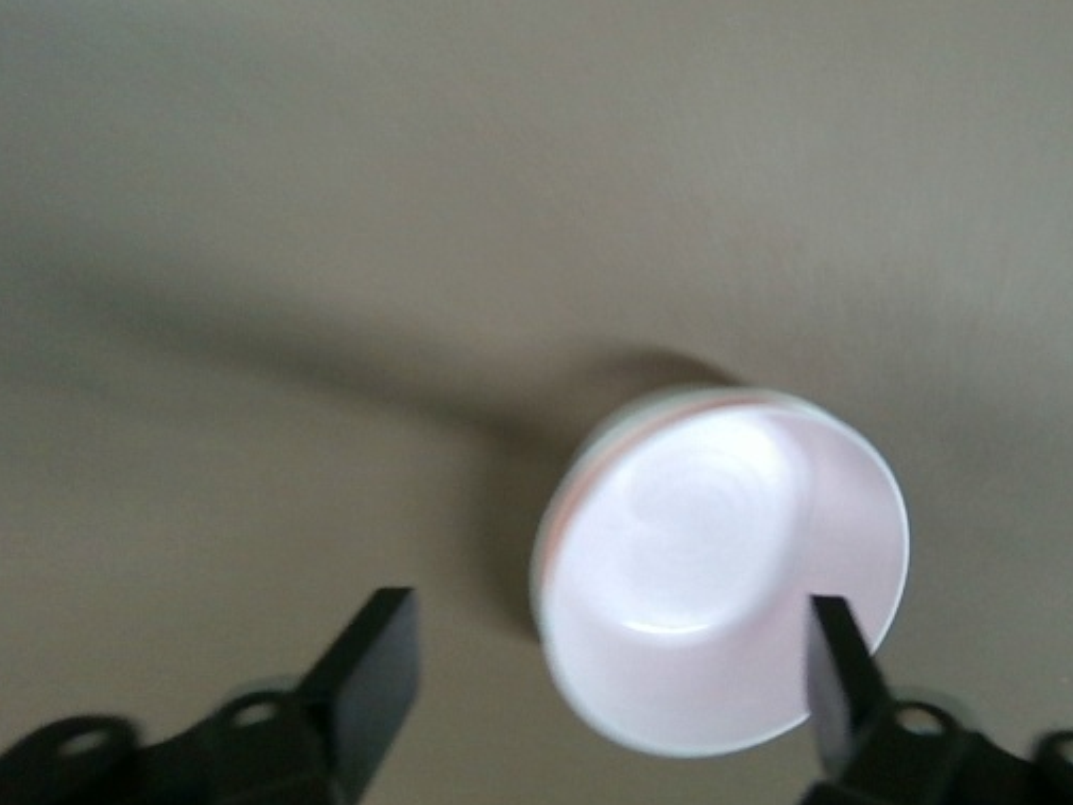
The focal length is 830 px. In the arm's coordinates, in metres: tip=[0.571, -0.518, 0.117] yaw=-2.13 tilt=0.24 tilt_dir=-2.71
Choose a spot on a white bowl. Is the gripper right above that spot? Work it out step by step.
White bowl: pixel (710, 506)
Where the gripper would land: (573, 507)
Error right in the image ≈ 0.046 m
Error up in the image ≈ -0.013 m
Image right, in the arm's axes = (cos(yaw), sin(yaw)) = (cos(-2.13), sin(-2.13)) = (-0.531, -0.848)
Image up, in the arm's axes = (-sin(yaw), cos(yaw)) = (0.848, -0.531)
Move = error right * image right + error up * image up = 0.046 * (-0.531, -0.848) + (-0.013) * (0.848, -0.531) = (-0.035, -0.032) m
New position = tip + move = (0.571, -0.518) + (-0.035, -0.032) = (0.536, -0.550) m
Length of the move = sqrt((-0.035)^2 + (-0.032)^2) = 0.047 m
Lined up (within 0.02 m)? 0.047 >= 0.02, so no
